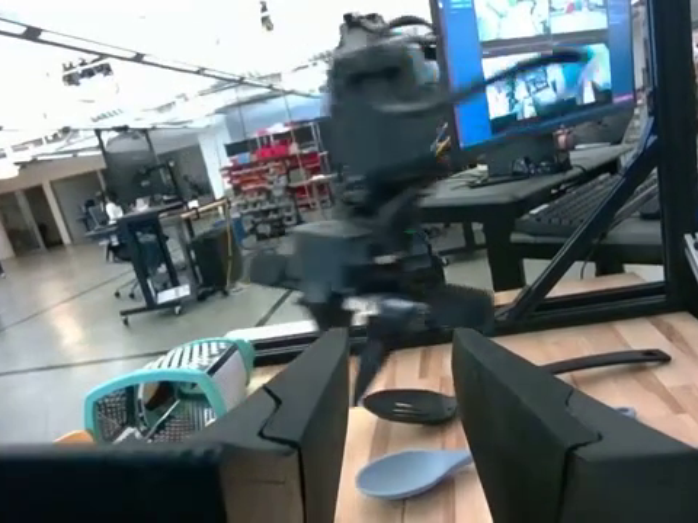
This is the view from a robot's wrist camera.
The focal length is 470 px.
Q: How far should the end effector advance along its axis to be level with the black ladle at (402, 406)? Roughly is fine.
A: 34 cm
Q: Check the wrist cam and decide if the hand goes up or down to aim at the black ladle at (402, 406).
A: down
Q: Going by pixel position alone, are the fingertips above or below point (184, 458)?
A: above
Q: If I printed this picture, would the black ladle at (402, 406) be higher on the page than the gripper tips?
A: no
